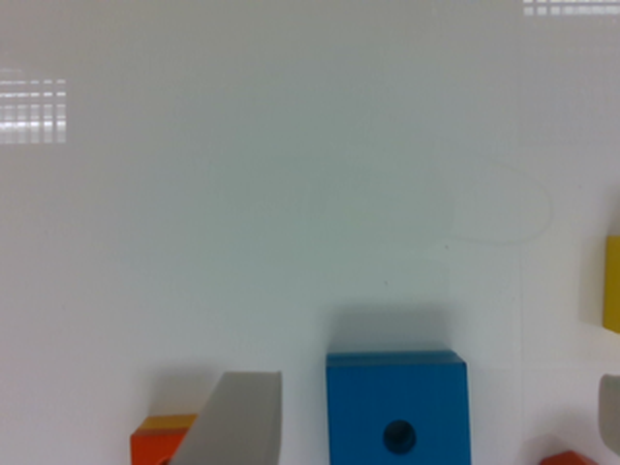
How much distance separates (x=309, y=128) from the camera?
1.032ft

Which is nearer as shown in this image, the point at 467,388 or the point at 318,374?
the point at 467,388

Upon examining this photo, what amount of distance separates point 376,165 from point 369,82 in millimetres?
44

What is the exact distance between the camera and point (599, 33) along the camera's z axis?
0.312 metres

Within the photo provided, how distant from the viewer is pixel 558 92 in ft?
1.028

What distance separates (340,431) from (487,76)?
196 mm

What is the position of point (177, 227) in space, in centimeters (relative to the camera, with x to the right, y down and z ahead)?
(-7.1, -0.2, 31.7)

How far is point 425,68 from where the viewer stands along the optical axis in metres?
0.313

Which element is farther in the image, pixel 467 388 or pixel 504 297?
pixel 504 297

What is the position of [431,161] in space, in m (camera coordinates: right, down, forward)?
(0.064, -0.037, 0.315)

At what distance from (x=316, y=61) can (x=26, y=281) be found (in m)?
0.193

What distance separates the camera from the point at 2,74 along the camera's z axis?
313 mm

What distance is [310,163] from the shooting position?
1.034 ft

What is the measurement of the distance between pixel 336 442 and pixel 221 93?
18.6cm

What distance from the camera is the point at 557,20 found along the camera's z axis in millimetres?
312

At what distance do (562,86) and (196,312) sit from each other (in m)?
0.227

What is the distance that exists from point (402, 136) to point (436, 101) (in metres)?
0.026

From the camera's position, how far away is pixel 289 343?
318 millimetres

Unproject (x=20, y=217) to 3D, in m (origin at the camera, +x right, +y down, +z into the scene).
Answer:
(-0.154, -0.007, 0.316)

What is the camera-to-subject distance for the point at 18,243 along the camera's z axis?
31.7 cm
